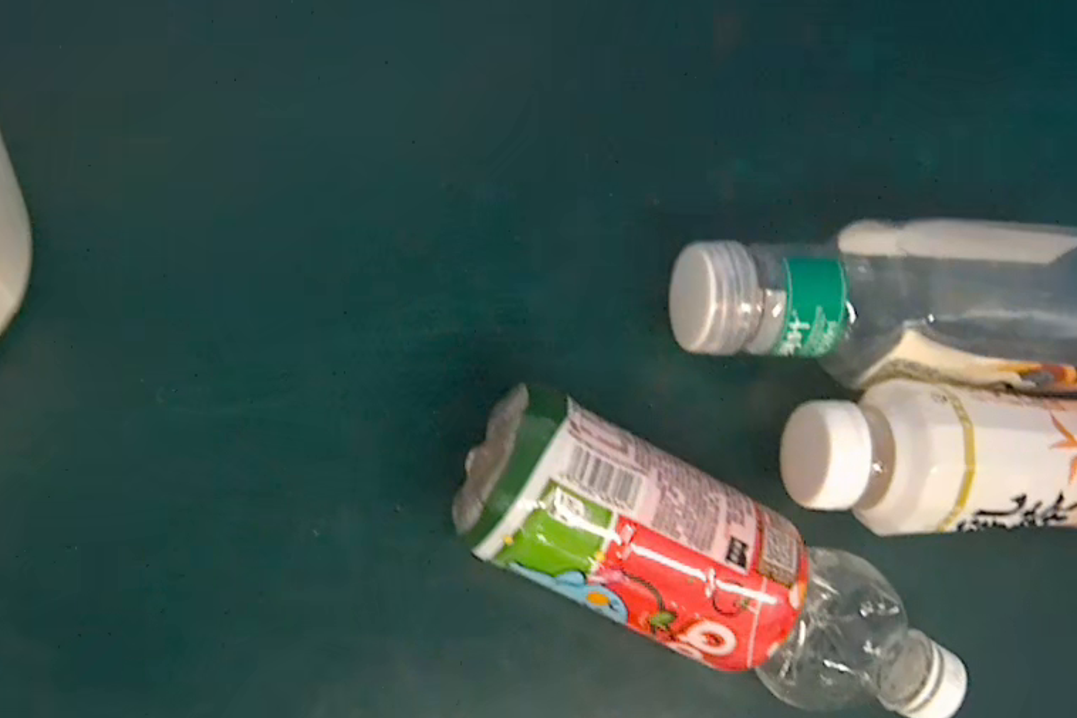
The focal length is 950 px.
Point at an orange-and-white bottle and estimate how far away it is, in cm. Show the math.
Position in the image: (924, 454)
Edge pixels: (1003, 528), (1005, 392)
Size in the image = sqrt((1005 - 1003)^2 + (528 - 392)^2) = 136 px
Real size: about 5.1 cm
Distance from the camera = focal length * real size / size in the image = 950 * 5.1 / 136 = 35.6 cm
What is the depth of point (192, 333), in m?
0.346
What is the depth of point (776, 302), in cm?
36.3
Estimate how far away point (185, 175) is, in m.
0.351
